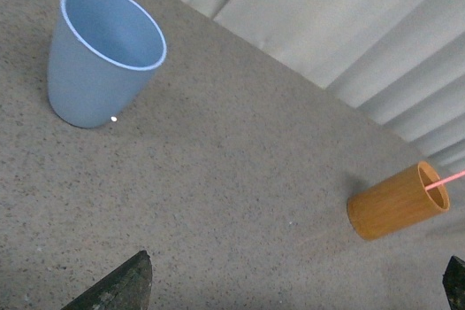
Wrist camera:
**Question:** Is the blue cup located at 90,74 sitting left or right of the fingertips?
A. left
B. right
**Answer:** A. left

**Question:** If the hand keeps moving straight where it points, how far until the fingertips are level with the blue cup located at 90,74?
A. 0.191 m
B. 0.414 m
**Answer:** A. 0.191 m

